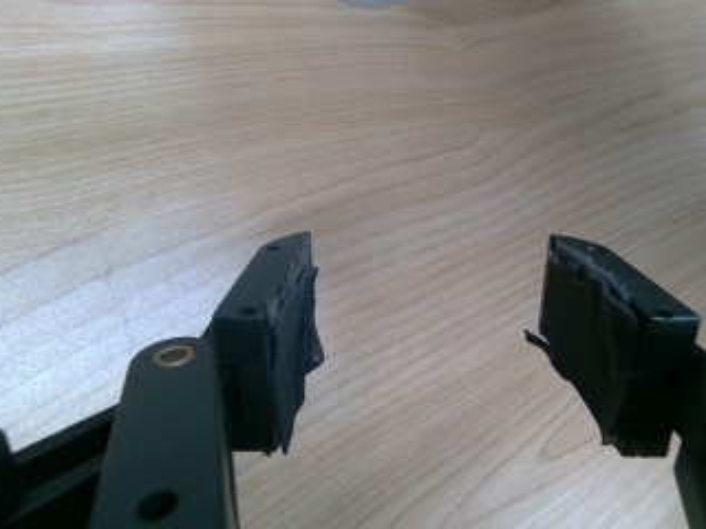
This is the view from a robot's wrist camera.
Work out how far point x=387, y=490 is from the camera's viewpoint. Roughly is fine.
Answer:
6 inches
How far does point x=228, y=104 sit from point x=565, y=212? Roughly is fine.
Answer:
6 inches
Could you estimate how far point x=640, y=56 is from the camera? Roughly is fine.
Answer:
11 inches
